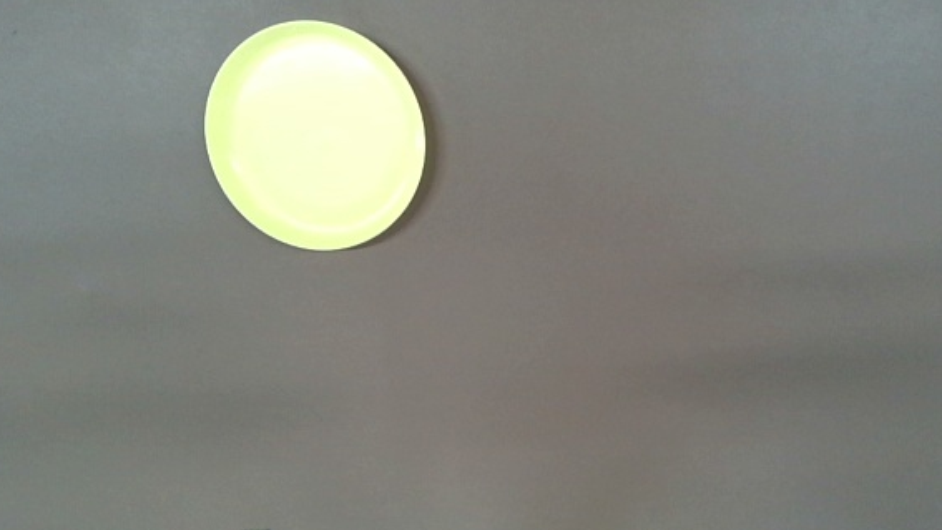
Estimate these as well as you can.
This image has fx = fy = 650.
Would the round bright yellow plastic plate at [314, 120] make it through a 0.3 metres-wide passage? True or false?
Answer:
true
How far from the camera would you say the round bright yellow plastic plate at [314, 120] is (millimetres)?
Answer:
Roughly 540 millimetres from the viewpoint.
